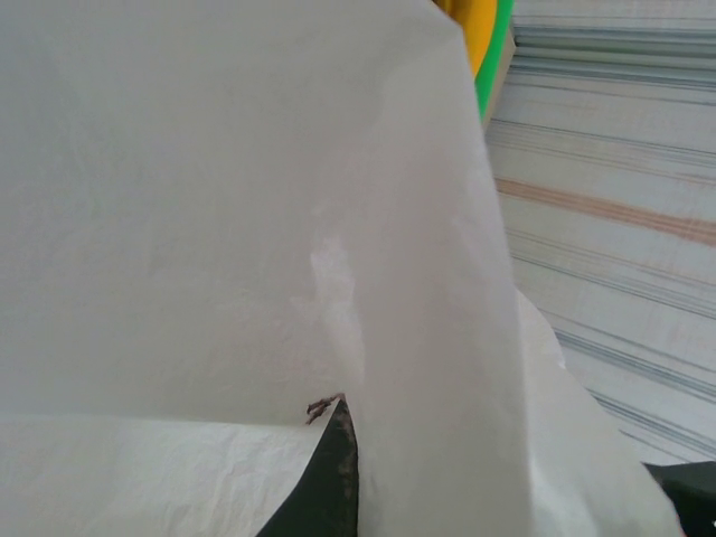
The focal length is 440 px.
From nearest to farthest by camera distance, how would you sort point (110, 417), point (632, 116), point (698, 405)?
point (110, 417) < point (698, 405) < point (632, 116)

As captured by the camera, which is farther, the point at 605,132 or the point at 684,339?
the point at 605,132

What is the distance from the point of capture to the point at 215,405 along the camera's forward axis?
0.594 feet

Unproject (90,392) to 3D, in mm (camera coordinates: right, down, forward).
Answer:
(-103, 49, 169)

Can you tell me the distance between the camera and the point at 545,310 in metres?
0.75

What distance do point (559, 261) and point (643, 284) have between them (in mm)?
128

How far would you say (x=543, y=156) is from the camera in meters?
0.78

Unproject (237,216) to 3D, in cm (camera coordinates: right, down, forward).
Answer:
(-5.0, -2.1, 18.7)

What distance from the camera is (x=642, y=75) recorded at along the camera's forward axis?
711 mm

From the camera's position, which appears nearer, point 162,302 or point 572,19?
point 162,302

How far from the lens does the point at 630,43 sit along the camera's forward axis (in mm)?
699

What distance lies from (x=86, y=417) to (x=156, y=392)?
0.03m

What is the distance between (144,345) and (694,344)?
76.5 cm

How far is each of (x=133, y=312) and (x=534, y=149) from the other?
0.78 meters

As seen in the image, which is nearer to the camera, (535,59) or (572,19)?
(572,19)

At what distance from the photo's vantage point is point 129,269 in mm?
173

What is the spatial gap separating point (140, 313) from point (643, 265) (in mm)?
751

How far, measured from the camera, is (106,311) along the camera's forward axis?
170 mm

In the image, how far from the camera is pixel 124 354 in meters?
0.17

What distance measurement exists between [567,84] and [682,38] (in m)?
0.17

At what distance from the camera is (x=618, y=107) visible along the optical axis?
0.73 metres

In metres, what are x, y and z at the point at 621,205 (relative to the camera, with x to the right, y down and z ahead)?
(0.441, -0.099, 0.711)

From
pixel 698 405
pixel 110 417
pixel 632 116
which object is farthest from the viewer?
pixel 632 116
